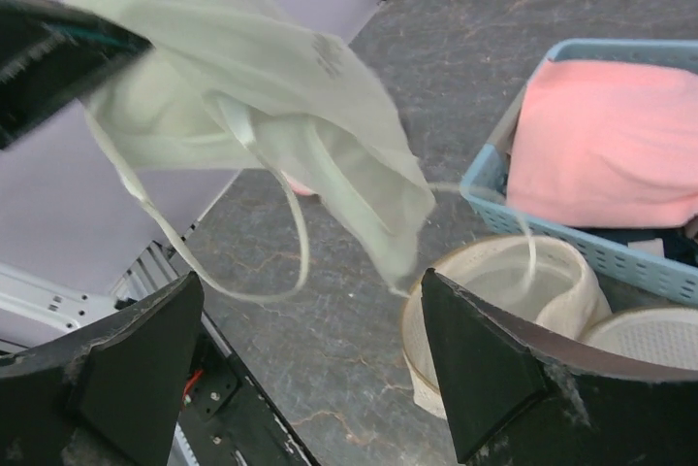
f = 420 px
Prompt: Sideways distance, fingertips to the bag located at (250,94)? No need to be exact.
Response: Left: 3 cm.

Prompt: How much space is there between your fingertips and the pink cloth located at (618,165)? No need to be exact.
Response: 33 cm.

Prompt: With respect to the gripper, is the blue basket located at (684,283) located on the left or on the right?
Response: Right.

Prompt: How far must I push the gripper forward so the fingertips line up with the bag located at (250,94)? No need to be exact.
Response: 11 cm.

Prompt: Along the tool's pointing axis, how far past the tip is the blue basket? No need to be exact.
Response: 9 cm.

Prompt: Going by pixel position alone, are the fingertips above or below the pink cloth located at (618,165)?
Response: Below.

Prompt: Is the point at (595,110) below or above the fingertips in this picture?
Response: Above.

